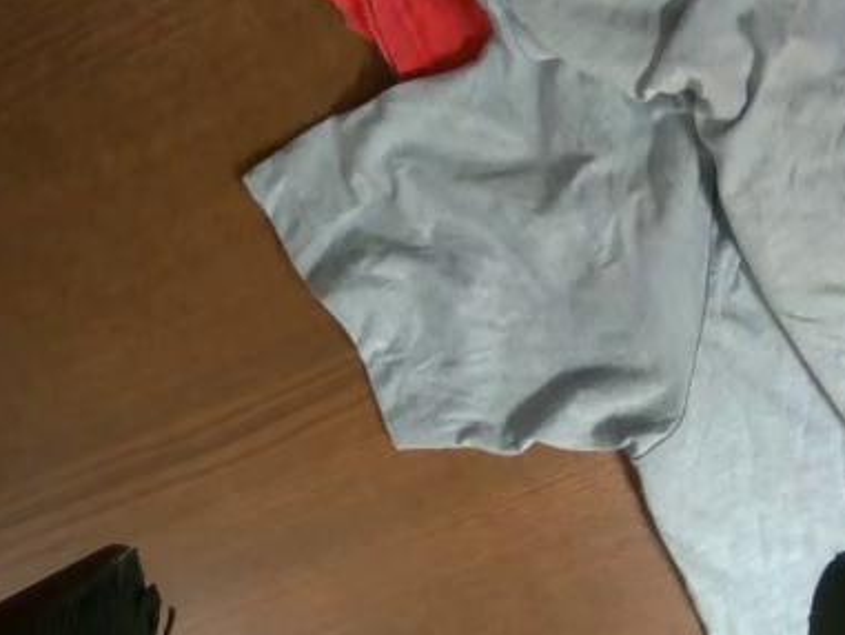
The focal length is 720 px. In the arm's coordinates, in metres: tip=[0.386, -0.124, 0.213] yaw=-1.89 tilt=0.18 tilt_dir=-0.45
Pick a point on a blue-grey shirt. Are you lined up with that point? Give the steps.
Blue-grey shirt: pixel (843, 258)
Spot straight below the gripper: (472, 276)
Error right in the image ≈ 0.151 m
Error up in the image ≈ 0.010 m
Image right, in the arm's axes = (cos(yaw), sin(yaw)) = (cos(-1.89), sin(-1.89)) = (-0.314, -0.949)
Image up, in the arm's axes = (-sin(yaw), cos(yaw)) = (0.949, -0.314)
Move = error right × image right + error up × image up = 0.151 × (-0.314, -0.949) + 0.010 × (0.949, -0.314) = (-0.038, -0.146) m
New position = tip + move = (0.386, -0.124) + (-0.038, -0.146) = (0.348, -0.270) m
Length of the move = √((-0.038)² + (-0.146)²) = 0.151 m
Lined up (within 0.02 m)? 0.151 ≥ 0.02, so no
